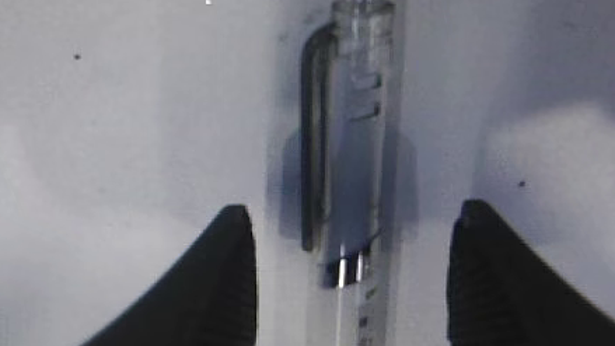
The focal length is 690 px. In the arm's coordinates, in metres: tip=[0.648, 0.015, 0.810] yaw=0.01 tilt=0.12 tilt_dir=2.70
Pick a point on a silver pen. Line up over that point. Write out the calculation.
Silver pen: pixel (346, 56)
Going straight down, the gripper lands at: (348, 215)
Gap right in the picture ≈ -0.001 m
Gap up in the picture ≈ 0.028 m
Picture right, in the arm's axes = (cos(yaw), sin(yaw)) = (cos(0.01), sin(0.01)) = (1.000, 0.010)
Picture up, in the arm's axes = (-sin(yaw), cos(yaw)) = (-0.010, 1.000)
Move = gap right × picture right + gap up × picture up = -0.001 × (1.000, 0.010) + 0.028 × (-0.010, 1.000) = (-0.001, 0.028) m
New position = tip + move = (0.648, 0.015) + (-0.001, 0.028) = (0.647, 0.043) m
Length of the move = √((-0.001)² + 0.028²) = 0.028 m
Lined up before moving (within 0.02 m)? 0.028 ≥ 0.02, so no
